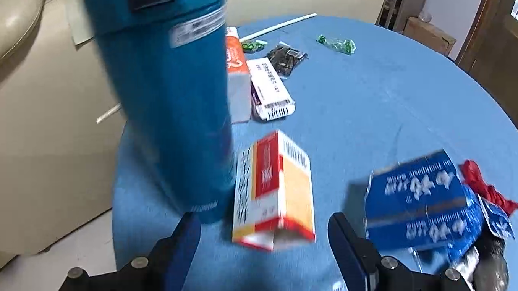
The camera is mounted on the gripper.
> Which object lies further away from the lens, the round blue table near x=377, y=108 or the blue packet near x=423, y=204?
round blue table
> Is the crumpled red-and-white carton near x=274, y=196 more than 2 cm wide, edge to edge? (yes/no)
yes
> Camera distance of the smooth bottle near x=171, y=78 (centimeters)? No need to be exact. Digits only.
9
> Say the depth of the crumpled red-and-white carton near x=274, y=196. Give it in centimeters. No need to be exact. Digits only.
15
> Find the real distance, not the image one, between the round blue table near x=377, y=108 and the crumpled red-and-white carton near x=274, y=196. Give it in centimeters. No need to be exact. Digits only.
25
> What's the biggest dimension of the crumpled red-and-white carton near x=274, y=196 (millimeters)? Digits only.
97
